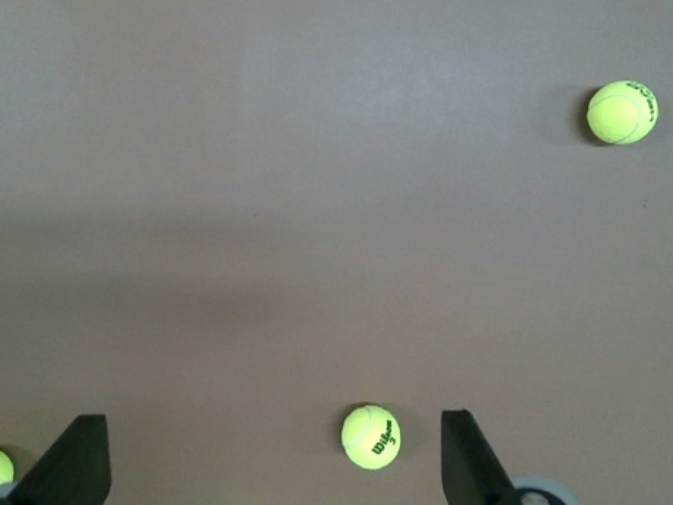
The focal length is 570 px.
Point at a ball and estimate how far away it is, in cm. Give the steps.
Position in the image: (622, 108)
Endpoints: (622, 81), (622, 143)
Span in pixels = 143 − 81 = 62 px
Real span ≈ 6.5 cm
Depth = focal length × real span / span in pixels = 570 × 6.5 / 62 = 59.8 cm
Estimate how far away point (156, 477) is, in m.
0.697
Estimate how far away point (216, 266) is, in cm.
65.5
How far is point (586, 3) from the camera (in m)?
0.606
